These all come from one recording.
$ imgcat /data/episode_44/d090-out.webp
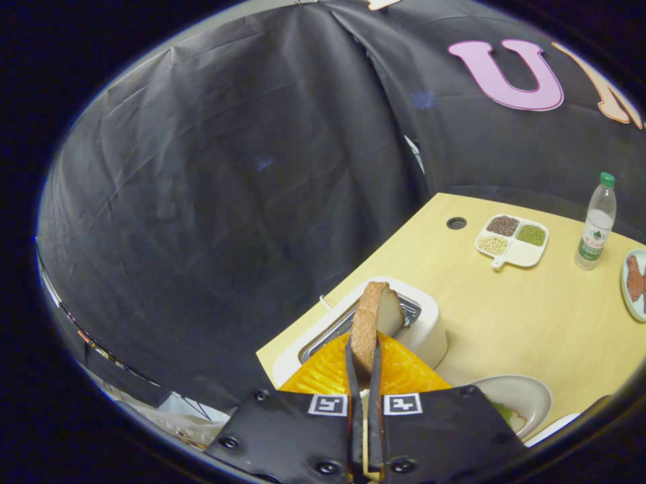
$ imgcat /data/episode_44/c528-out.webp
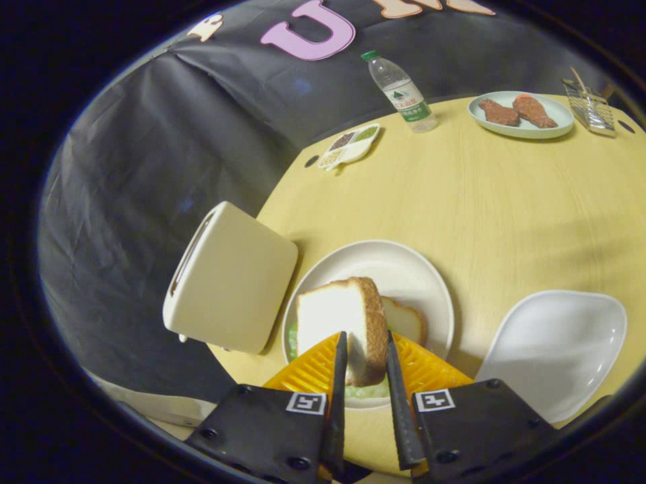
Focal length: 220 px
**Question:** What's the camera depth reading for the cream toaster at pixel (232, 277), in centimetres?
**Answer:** About 28 centimeters

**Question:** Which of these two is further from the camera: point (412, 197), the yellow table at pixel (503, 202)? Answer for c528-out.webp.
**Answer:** Point (412, 197)

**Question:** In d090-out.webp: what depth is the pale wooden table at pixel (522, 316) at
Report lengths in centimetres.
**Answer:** About 23 centimeters

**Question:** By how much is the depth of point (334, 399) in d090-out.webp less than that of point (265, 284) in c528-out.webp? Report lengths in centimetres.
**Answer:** 26 centimeters

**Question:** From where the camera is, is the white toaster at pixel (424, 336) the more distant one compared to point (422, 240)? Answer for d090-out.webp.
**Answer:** No

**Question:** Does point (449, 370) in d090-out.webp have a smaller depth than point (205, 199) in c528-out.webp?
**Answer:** Yes

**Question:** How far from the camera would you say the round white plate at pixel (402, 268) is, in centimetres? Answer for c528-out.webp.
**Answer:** About 22 centimeters

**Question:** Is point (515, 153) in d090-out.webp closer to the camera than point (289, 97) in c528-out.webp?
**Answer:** Yes

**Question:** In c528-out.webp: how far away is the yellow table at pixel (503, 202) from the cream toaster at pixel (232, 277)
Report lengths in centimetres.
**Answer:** About 36 centimeters

